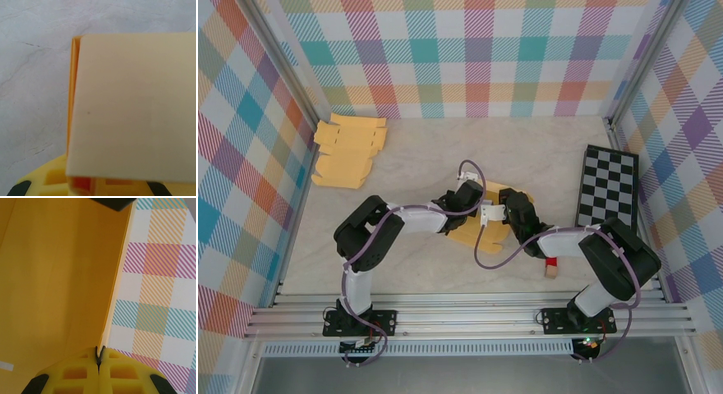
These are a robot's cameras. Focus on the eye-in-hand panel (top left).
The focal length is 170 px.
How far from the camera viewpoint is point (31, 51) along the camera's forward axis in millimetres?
177

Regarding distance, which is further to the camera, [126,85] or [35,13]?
[35,13]

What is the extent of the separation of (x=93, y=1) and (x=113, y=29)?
0.051 m

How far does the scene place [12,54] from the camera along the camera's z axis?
0.177 metres

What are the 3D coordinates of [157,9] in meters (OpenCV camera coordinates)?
(0.065, -0.096, 0.189)

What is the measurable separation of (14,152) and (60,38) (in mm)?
121

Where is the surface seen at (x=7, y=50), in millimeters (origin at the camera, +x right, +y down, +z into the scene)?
(-99, -52, 179)

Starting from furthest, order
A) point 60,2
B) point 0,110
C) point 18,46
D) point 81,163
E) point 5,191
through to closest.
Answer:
point 60,2
point 18,46
point 0,110
point 5,191
point 81,163

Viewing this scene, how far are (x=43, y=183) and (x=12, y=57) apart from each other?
15.3 cm

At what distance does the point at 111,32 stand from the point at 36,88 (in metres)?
0.096

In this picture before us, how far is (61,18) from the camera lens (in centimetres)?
19.3

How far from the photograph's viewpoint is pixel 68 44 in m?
0.177

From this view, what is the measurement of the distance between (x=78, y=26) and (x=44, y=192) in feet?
0.563

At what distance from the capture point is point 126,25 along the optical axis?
7.19 inches

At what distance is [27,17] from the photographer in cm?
19.8

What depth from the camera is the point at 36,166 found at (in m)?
0.130

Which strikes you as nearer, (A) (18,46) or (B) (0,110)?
(B) (0,110)

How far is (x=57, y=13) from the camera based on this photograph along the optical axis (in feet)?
0.646

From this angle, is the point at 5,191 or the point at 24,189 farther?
the point at 5,191

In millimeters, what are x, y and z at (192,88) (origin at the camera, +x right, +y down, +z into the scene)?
(26, -3, 49)

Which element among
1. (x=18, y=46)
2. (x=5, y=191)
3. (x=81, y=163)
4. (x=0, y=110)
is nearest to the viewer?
(x=81, y=163)

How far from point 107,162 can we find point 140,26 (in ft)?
0.556

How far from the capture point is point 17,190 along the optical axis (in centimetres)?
5.5
